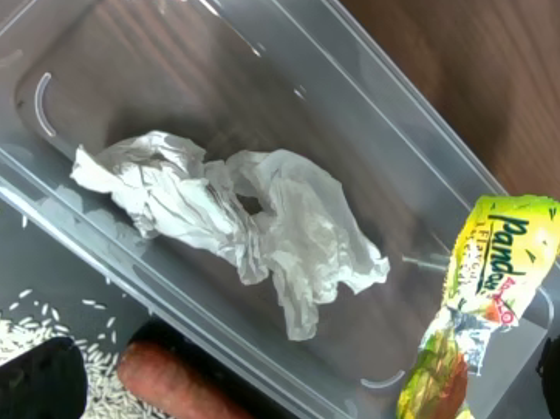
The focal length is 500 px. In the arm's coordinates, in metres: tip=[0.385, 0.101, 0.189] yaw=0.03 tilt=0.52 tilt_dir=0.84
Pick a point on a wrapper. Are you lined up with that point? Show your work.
Wrapper: pixel (517, 228)
Where the gripper would land: (187, 224)
Gap right in the image ≈ 0.139 m
Gap up in the image ≈ 0.003 m
Image right, in the arm's axes = (cos(yaw), sin(yaw)) = (cos(0.03), sin(0.03)) = (1.000, 0.030)
Image up, in the arm's axes = (-sin(yaw), cos(yaw)) = (-0.030, 1.000)
Move = gap right × image right + gap up × image up = 0.139 × (1.000, 0.030) + 0.003 × (-0.030, 1.000) = (0.139, 0.007) m
New position = tip + move = (0.385, 0.101) + (0.139, 0.007) = (0.524, 0.108) m
Distance to move = √(0.139² + 0.007²) = 0.139 m
Lined up (within 0.02 m)? 0.139 ≥ 0.02, so no
